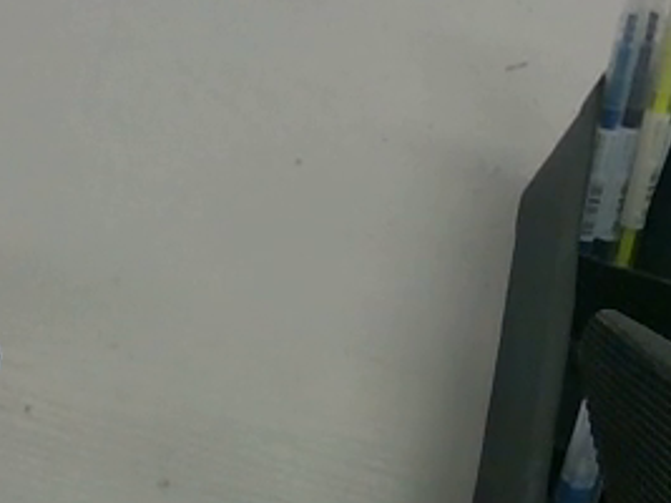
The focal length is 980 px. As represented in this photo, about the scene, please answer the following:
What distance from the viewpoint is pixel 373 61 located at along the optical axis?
0.477 meters

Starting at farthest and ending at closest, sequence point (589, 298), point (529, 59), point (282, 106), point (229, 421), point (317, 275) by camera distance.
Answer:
point (529, 59), point (282, 106), point (317, 275), point (229, 421), point (589, 298)

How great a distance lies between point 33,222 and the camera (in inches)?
16.46

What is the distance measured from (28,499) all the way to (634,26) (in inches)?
11.44

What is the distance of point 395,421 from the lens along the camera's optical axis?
1.356 feet

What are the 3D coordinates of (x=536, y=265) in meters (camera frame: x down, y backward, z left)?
(0.005, -0.393, -0.080)

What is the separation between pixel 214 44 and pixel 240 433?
0.610ft

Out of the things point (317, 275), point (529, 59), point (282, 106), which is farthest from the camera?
point (529, 59)

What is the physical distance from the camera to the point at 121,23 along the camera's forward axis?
461 mm

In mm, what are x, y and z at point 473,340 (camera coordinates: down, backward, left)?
(39, -432, -60)

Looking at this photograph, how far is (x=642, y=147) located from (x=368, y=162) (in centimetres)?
12.9

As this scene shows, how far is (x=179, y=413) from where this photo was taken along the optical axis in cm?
39.9

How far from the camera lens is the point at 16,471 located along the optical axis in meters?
0.380

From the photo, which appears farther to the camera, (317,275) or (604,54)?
(604,54)

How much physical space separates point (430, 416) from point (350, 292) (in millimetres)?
63

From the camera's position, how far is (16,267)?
40.9cm

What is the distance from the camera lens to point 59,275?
0.411 m

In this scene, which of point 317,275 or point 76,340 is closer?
point 76,340

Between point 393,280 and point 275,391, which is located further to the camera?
point 393,280

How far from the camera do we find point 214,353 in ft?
1.348

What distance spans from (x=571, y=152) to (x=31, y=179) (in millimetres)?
229

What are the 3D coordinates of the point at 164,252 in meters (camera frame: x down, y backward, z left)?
(0.000, -0.423, 0.074)

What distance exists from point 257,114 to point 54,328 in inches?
5.30
